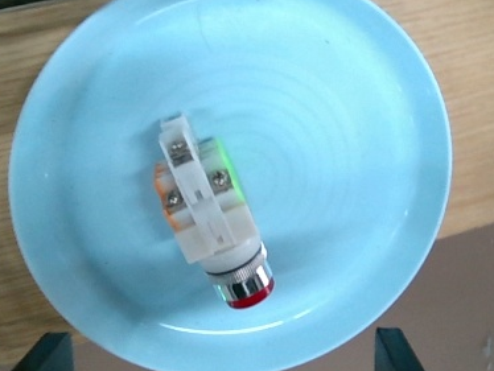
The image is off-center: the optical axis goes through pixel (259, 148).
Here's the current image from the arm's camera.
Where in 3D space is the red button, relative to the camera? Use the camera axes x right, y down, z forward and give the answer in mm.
-18, 24, 192
